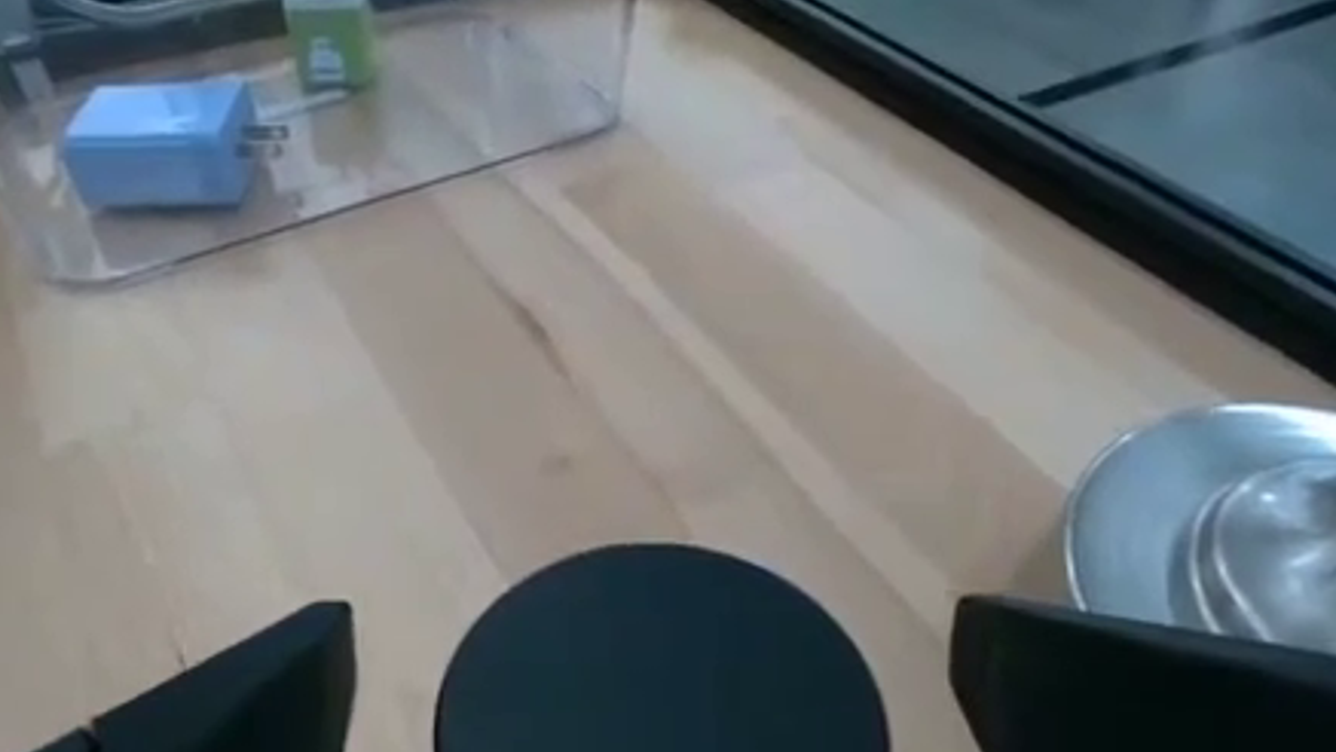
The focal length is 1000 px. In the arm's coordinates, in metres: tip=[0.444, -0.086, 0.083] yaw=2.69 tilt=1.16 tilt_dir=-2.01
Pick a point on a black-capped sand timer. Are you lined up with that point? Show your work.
Black-capped sand timer: at (661, 738)
Going straight down, the gripper lands at: (669, 645)
Gap right in the image: about -0.002 m
Gap up in the image: about -0.012 m
Image right, in the arm's axes = (cos(yaw), sin(yaw)) = (cos(2.69), sin(2.69)) = (-0.900, 0.436)
Image up, in the arm's axes = (-sin(yaw), cos(yaw)) = (-0.436, -0.900)
Move = gap right * image right + gap up * image up = -0.002 * (-0.900, 0.436) + (-0.012) * (-0.436, -0.900) = (0.007, 0.010) m
New position = tip + move = (0.444, -0.086) + (0.007, 0.010) = (0.451, -0.076) m
Length of the move = sqrt(0.007^2 + 0.010^2) = 0.012 m
Lined up (within 0.02 m)? 0.012 < 0.02, so yes
